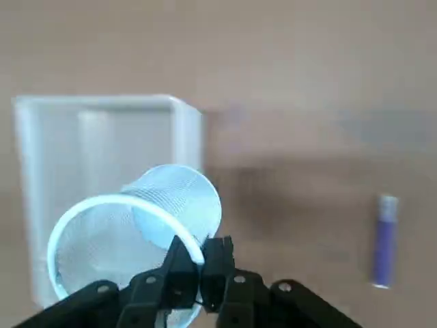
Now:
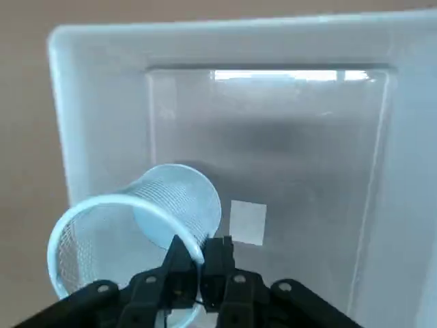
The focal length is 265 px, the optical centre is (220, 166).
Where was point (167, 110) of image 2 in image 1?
[90, 133]
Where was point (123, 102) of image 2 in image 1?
[60, 129]
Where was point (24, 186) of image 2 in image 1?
[10, 180]
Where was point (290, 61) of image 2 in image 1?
[149, 106]
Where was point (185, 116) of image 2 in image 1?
[99, 136]
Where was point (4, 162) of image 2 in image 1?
out of view
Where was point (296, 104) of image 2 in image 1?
[154, 129]
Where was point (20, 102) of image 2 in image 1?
[11, 128]
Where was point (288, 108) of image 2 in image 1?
[150, 131]
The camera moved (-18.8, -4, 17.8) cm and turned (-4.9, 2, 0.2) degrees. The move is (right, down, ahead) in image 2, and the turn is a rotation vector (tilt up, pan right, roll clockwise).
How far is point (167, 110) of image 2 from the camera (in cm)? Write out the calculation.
In image 1: (90, 133)
Lens distortion: small
Corrected for the turn = (90, 133) rotated by (4.9, -2, -0.2) degrees = (76, 109)
Disparity in x = 76 - 167 = -91 px
Pixels from centre = 76 - 220 = -144 px
Depth = (focal length * move right - pixels from centre * move ahead) / disparity = (265 * (-18.8) - (-144) * 17.8) / (-91) = (-4982 - (-2563.2)) / (-91) = -2418.8 / (-91) = 26.6 cm
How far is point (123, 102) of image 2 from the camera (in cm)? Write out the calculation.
In image 1: (60, 129)
Lens distortion: small
Corrected for the turn = (60, 129) rotated by (4.9, -2, -0.2) degrees = (44, 105)
Disparity in x = 44 - 123 = -79 px
Pixels from centre = 44 - 220 = -176 px
Depth = (focal length * move right - pixels from centre * move ahead) / disparity = (265 * (-18.8) - (-176) * 17.8) / (-79) = (-4982 - (-3132.8)) / (-79) = -1849.2 / (-79) = 23.4 cm
